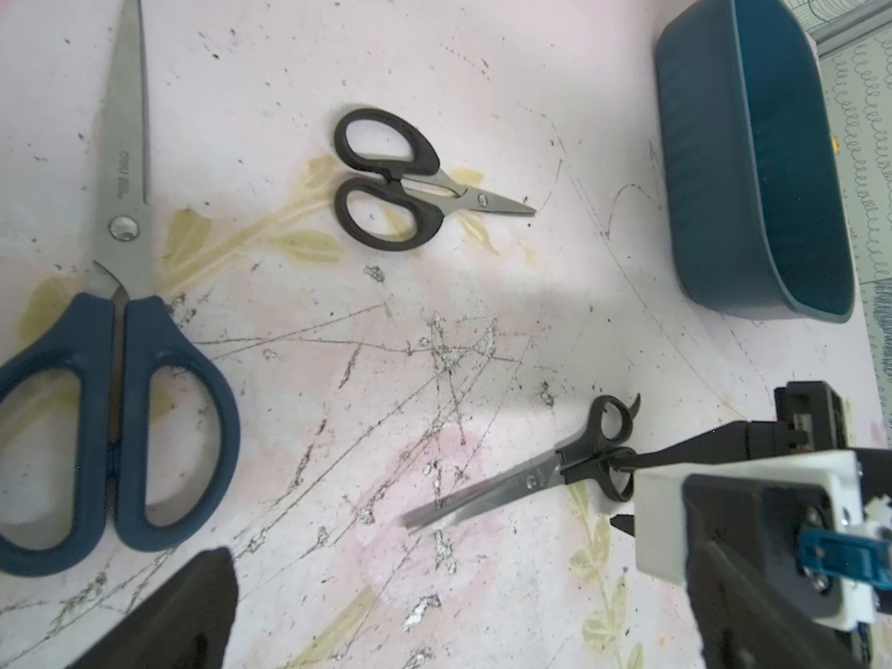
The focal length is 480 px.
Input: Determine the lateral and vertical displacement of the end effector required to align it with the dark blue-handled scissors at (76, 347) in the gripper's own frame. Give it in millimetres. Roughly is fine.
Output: Move the gripper 108 mm to the left and 16 mm up.
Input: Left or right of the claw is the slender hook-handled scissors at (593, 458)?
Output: Right!
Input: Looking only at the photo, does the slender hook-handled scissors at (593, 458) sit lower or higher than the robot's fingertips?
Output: In the photo, the slender hook-handled scissors at (593, 458) appears higher than the robot's fingertips.
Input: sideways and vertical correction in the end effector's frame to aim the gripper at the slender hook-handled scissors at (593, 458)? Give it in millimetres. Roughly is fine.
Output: The in-plane displacement from the gripper axis to the slender hook-handled scissors at (593, 458) amounts to 70 mm to the right and 97 mm down.
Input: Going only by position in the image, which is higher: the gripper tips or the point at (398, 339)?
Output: The point at (398, 339) is higher in the image.
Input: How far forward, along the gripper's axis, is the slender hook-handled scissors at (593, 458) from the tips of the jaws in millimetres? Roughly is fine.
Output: 132 mm from the fingertips.
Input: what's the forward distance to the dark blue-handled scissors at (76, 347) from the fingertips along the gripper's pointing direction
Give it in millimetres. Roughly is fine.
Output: 53 mm in the pointing direction.
